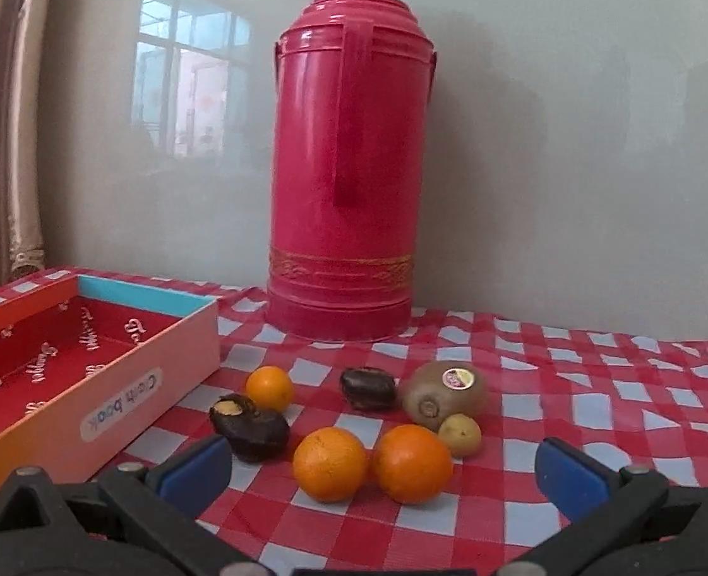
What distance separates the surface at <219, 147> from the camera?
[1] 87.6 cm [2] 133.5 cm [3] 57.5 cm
[3] 57.5 cm
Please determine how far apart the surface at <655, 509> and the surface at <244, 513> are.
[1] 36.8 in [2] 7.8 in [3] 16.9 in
[2] 7.8 in
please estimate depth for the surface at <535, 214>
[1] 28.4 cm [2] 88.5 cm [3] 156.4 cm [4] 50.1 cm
[4] 50.1 cm
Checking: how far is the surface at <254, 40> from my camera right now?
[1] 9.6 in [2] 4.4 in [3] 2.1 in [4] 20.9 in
[4] 20.9 in
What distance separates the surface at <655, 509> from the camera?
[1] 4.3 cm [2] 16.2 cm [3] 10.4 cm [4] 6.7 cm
[4] 6.7 cm
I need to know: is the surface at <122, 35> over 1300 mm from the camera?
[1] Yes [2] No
[2] No
